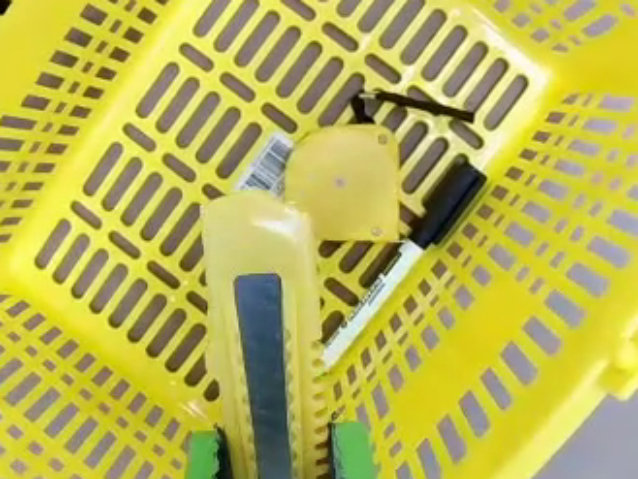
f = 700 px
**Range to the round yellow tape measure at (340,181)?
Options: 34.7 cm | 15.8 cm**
34.7 cm

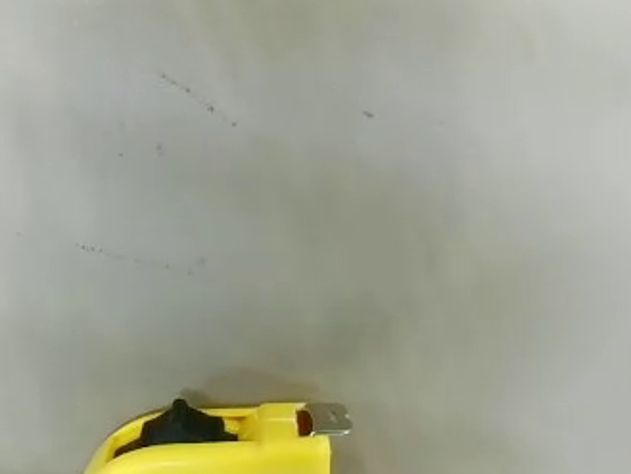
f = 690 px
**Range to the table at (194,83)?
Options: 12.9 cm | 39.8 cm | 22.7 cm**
12.9 cm

